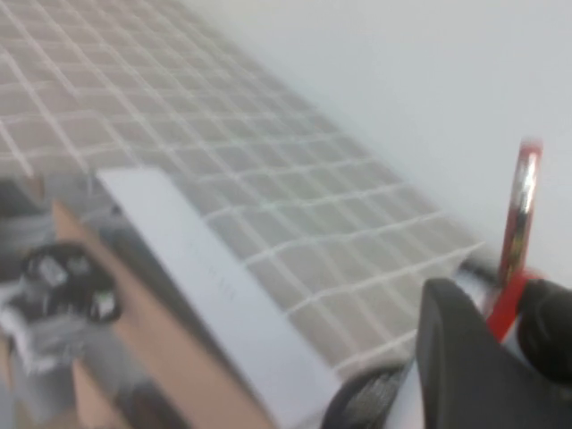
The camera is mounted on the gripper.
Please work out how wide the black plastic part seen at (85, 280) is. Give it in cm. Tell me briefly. It's about 3.5 centimetres across.
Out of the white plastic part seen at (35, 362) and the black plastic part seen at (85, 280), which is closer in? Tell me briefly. Closer: the white plastic part
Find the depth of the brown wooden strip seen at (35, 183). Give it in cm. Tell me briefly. Its depth is about 32.2 centimetres.
